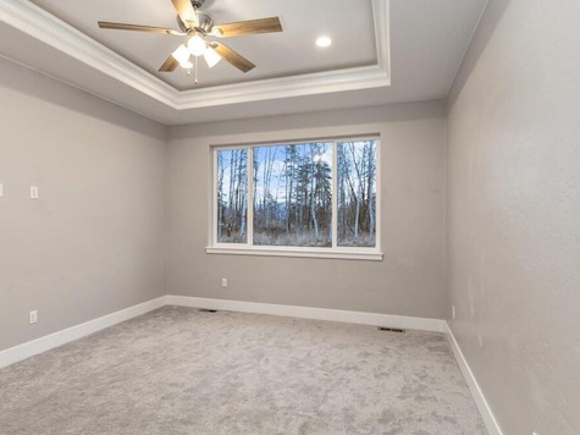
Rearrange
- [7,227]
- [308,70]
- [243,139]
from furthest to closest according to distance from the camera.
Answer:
1. [243,139]
2. [308,70]
3. [7,227]

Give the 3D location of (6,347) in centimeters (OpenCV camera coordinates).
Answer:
(-241, 110, 273)

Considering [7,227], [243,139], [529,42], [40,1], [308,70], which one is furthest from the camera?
[243,139]

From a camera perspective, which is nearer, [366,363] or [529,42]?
[529,42]

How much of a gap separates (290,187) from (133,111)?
7.18 ft

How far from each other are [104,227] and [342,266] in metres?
2.80

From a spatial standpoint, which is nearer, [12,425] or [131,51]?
[12,425]

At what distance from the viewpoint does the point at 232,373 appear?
2683 mm

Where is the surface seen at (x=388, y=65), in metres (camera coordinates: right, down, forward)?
(0.86, -1.34, 3.06)

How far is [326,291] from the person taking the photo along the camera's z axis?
415 centimetres

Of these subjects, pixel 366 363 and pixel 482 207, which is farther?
pixel 366 363

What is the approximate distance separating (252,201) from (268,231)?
481 mm

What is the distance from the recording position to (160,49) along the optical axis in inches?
120

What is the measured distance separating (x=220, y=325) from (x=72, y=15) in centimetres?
320

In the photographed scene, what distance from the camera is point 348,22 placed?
2.68 m

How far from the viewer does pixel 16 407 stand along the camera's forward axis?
2117 millimetres

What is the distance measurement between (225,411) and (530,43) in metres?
2.53

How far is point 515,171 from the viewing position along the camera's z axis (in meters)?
1.63

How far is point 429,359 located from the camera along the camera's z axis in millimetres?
3003

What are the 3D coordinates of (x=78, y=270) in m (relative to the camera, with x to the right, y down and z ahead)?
(-2.21, 0.56, 3.40)

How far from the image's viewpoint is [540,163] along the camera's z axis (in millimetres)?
1374

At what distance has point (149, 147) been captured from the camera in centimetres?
444

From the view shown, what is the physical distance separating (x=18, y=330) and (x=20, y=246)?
0.74 metres
